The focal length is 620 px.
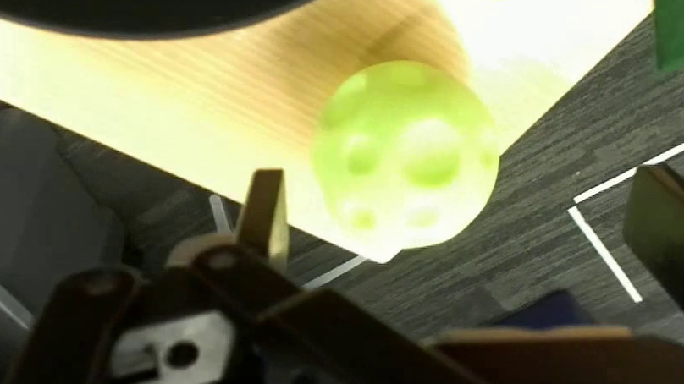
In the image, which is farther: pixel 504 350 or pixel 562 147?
pixel 562 147

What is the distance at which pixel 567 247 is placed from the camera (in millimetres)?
1532

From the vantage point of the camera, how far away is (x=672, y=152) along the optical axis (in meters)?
1.395

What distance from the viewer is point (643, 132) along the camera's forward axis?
1.364 metres

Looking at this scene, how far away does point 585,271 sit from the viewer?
158.2 cm

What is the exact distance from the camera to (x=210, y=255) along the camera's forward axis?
113 mm

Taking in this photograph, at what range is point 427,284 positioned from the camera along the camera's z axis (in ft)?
5.234

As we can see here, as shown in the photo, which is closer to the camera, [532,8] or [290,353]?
[290,353]

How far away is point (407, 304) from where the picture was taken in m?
1.642

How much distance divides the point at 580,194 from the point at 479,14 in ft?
4.235

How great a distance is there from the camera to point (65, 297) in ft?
0.331

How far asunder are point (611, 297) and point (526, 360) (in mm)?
1722

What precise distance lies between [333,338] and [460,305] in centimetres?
162.3

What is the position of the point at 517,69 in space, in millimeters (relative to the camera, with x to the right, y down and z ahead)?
(78, -54, 271)

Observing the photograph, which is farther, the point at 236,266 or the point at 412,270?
the point at 412,270

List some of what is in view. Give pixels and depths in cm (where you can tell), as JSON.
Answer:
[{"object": "light wooden table", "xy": [221, 104], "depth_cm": 31.5}, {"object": "lime-green dimpled ball", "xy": [405, 155]}]

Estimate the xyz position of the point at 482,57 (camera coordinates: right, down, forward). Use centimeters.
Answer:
(6.1, -5.9, 26.8)

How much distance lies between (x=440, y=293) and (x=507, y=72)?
139.7cm
